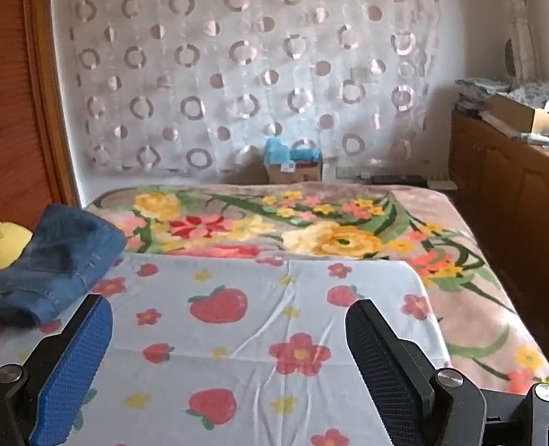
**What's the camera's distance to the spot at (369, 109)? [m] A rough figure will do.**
2.03m.

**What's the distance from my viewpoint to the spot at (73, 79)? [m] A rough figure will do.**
1.96m.

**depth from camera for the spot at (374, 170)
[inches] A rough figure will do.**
85in.

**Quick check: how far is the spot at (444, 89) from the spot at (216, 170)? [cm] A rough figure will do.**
151cm.

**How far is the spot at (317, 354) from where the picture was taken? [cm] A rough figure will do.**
40cm.

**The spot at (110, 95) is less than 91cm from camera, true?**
No.

